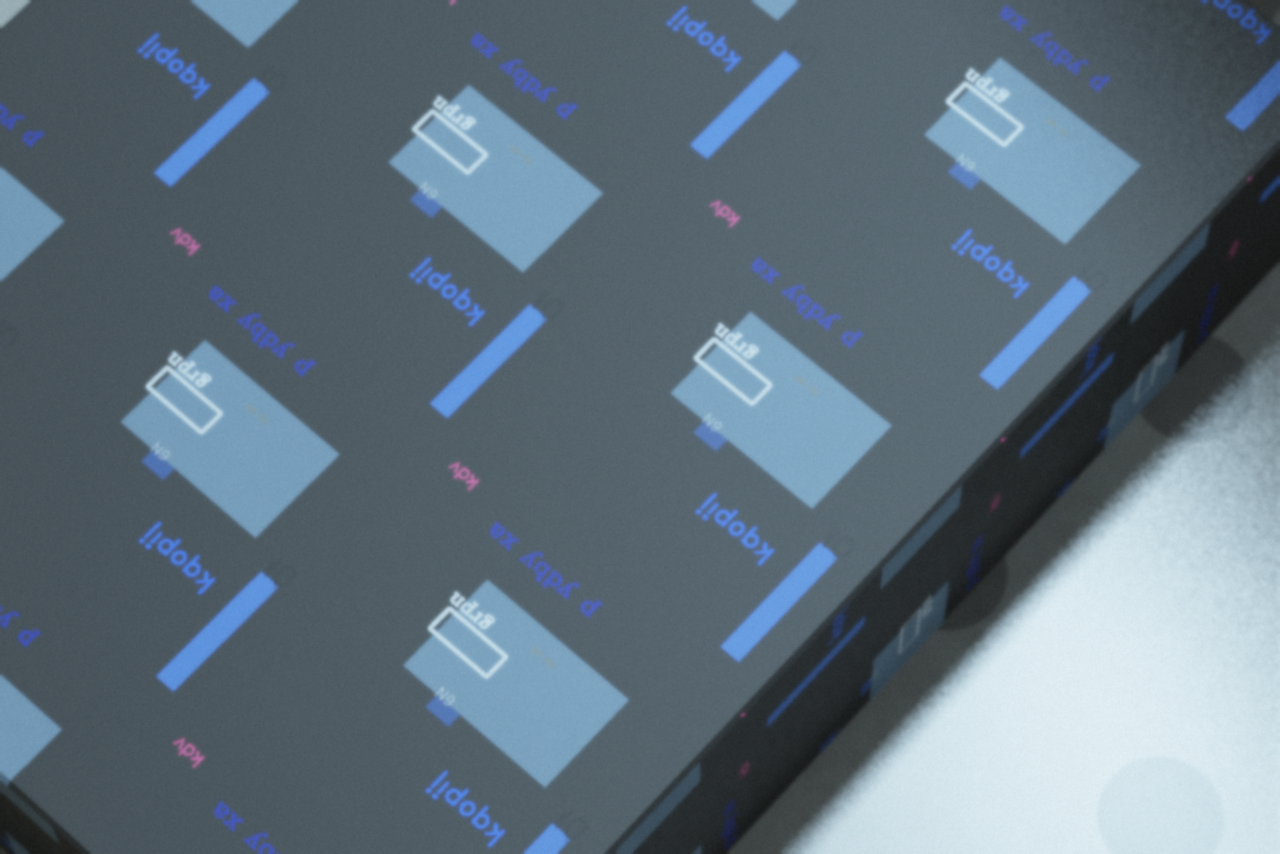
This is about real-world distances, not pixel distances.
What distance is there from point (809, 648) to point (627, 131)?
8.5cm

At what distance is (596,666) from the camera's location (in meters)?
0.599

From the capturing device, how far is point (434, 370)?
0.617 metres

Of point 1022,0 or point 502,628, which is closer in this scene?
point 502,628

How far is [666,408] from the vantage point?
24.18 inches

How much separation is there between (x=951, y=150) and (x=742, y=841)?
109mm

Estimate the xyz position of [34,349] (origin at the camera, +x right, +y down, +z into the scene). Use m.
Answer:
(-0.088, -0.011, 0.620)

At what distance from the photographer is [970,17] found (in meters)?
0.639

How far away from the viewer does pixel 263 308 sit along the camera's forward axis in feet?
2.040

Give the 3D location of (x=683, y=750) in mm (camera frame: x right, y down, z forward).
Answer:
(6, 45, 593)

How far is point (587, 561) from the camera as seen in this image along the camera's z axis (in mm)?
605

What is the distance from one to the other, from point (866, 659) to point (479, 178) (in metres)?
0.092

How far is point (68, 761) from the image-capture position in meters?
0.594

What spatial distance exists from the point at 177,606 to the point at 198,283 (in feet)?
0.166

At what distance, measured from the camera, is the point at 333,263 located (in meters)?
0.624

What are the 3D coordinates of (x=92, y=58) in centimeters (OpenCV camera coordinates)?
(-8.2, -5.5, 63.9)

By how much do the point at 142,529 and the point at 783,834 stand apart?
0.111m

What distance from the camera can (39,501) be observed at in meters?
0.610

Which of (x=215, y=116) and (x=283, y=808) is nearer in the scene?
(x=283, y=808)

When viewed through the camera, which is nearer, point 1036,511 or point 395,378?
point 395,378

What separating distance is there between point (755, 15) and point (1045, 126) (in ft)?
0.154
